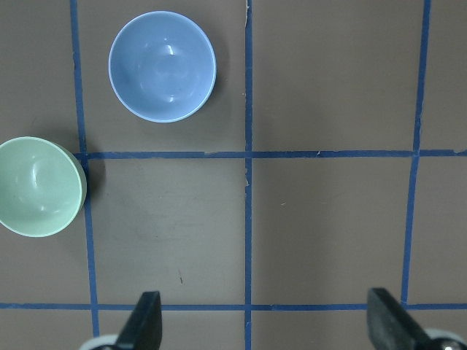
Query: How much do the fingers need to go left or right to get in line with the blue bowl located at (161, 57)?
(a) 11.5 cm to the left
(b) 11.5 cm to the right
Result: a
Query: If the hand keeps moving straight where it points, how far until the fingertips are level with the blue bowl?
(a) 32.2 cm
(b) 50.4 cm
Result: a
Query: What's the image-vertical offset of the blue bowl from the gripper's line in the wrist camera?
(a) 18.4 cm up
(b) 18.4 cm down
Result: a
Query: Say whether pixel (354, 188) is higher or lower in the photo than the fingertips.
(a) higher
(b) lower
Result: a
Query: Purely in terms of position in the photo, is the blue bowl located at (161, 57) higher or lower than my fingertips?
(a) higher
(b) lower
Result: a
